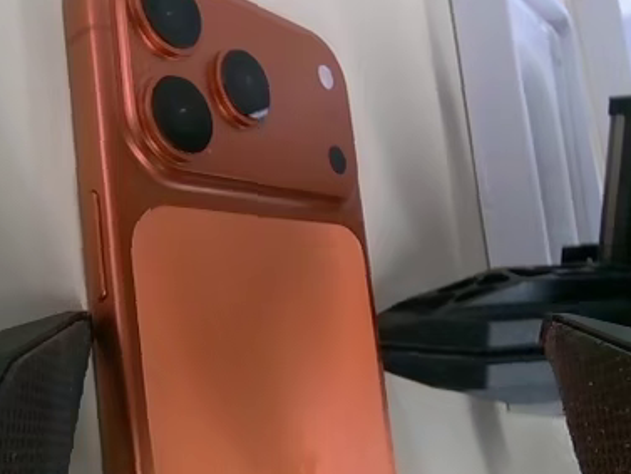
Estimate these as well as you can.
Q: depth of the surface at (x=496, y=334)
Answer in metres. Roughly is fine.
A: Approximately 0.15 m
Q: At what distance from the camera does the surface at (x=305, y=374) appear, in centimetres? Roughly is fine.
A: Approximately 13 cm
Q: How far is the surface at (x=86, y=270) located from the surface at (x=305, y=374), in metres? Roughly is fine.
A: Approximately 0.05 m
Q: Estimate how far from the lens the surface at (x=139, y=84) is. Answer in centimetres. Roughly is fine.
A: Approximately 11 cm
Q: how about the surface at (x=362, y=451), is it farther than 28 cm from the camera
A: No
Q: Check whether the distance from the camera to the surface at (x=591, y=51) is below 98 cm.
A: Yes
